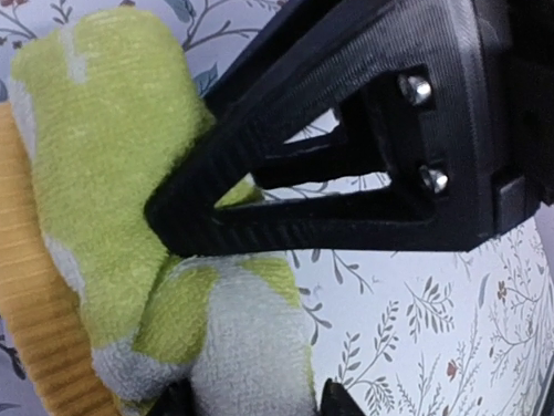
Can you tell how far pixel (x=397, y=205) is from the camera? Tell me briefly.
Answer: Close to 3.4in.
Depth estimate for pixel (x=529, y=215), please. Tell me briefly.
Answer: About 3.2in from the camera.
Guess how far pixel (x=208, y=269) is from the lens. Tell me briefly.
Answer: 3.2in.
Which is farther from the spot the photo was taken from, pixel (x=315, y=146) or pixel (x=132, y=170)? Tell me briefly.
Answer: Pixel (x=315, y=146), it's more distant.
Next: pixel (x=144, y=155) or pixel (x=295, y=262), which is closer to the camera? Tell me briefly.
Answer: Pixel (x=144, y=155).
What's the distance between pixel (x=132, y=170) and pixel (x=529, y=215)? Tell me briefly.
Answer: About 3.7in apart.
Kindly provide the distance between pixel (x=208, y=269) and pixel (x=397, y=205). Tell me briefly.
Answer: They're about 1.8in apart.
